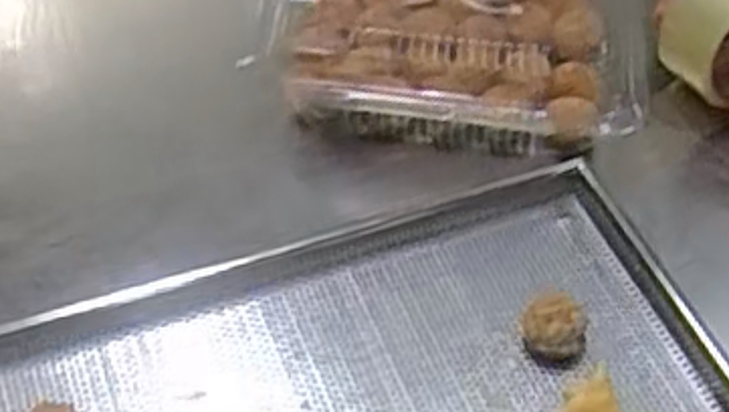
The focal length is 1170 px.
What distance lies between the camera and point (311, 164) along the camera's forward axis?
2.665ft

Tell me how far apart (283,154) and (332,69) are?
72 millimetres

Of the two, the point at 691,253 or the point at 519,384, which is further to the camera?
the point at 691,253

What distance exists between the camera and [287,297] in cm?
70.1

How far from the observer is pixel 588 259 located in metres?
0.716

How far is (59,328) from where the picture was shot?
668 millimetres

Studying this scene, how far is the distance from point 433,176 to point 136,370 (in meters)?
0.242

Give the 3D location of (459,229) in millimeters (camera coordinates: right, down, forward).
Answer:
(60, 15, 736)

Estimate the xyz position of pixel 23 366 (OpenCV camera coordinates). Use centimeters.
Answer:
(-18.9, 8.9, 66.1)

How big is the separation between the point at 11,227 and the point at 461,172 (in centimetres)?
29.6

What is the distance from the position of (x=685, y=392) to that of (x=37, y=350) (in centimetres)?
35.9

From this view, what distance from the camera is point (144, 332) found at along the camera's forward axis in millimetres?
681

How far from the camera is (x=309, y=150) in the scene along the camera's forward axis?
2.674ft

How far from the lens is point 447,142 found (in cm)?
81.0

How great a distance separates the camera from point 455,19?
33.61 inches

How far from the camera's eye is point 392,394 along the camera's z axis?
2.208 ft

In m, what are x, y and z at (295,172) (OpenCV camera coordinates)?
(-0.047, -0.023, 0.811)

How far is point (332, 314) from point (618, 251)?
0.183m

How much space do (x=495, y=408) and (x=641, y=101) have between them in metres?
0.242

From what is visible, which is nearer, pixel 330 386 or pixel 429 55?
pixel 330 386

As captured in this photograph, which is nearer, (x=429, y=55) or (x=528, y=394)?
(x=528, y=394)
